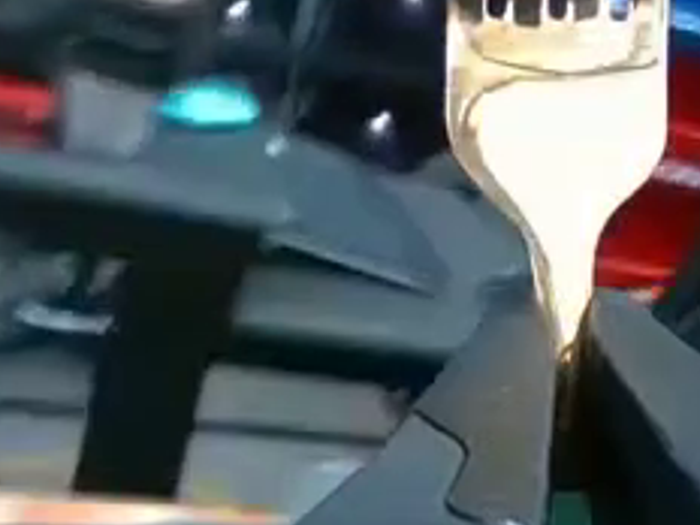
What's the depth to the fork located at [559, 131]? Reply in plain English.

Somewhere near 0.103 meters.

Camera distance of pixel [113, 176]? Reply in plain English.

Maybe 0.734 meters.

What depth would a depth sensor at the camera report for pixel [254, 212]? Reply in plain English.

0.756 meters, roughly.

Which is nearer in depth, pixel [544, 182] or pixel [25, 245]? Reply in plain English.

Pixel [544, 182] is nearer.

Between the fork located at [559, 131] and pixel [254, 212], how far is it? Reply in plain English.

Estimated: 0.661 meters.

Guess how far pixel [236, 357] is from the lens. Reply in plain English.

It's roughly 0.790 meters from the lens.

